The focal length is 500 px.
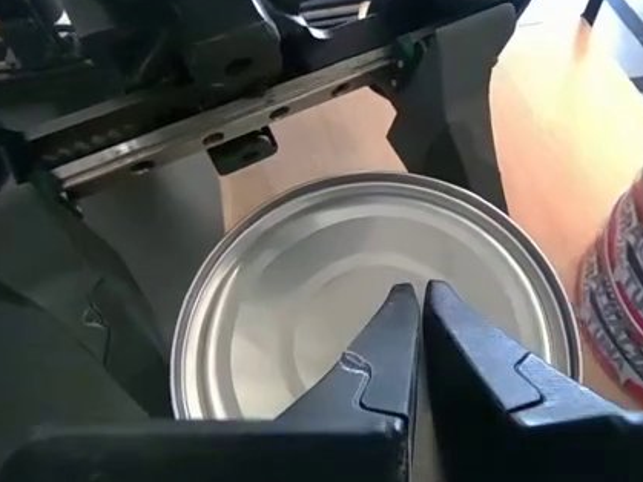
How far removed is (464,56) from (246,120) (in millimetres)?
57

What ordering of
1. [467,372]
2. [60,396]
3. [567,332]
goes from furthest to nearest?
[60,396] → [567,332] → [467,372]

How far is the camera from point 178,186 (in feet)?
0.988

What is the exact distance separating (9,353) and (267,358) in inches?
8.77

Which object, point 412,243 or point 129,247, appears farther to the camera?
point 129,247

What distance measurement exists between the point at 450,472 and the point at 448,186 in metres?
0.063

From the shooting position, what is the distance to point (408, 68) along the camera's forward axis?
136 millimetres

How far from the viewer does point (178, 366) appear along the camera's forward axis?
4.27 inches

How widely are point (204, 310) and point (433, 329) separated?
0.051 m

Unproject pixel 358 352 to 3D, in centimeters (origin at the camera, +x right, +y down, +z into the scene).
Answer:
(0.6, 1.7, 7.4)

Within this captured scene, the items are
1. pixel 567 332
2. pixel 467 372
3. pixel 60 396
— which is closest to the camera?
pixel 467 372

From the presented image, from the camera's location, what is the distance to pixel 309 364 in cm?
10.9

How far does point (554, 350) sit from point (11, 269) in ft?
0.332

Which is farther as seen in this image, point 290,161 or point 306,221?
point 290,161

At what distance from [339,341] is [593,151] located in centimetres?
24.1

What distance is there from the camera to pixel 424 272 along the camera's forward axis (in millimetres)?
112

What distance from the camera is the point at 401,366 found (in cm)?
6.9

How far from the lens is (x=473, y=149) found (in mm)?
132

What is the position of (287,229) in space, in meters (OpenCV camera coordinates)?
(-0.007, -0.003, 0.119)

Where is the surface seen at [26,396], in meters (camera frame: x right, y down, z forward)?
(-0.144, 0.077, 0.264)

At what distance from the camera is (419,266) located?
0.113 m

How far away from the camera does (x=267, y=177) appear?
0.296 meters

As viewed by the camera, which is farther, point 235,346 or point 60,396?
point 60,396
